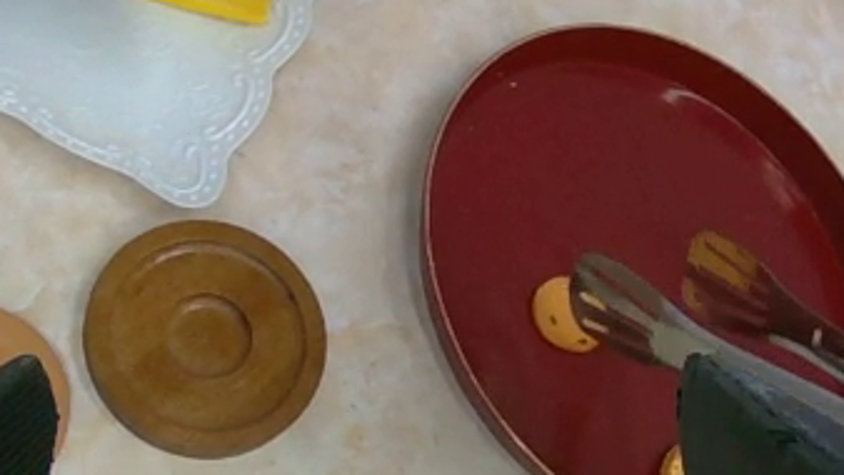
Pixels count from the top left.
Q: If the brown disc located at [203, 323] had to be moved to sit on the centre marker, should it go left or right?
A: right
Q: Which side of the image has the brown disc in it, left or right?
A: left
